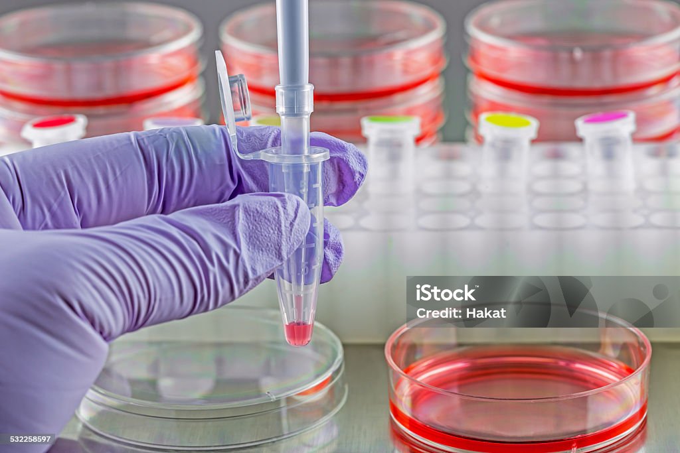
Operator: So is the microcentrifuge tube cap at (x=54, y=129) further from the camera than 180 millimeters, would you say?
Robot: yes
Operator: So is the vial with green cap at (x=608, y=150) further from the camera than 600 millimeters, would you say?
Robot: no
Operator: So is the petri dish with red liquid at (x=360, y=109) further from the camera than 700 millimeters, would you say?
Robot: no
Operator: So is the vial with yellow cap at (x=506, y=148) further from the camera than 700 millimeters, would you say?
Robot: no
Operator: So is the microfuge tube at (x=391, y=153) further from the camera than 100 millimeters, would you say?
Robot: yes
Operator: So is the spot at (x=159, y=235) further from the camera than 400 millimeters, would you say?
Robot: no
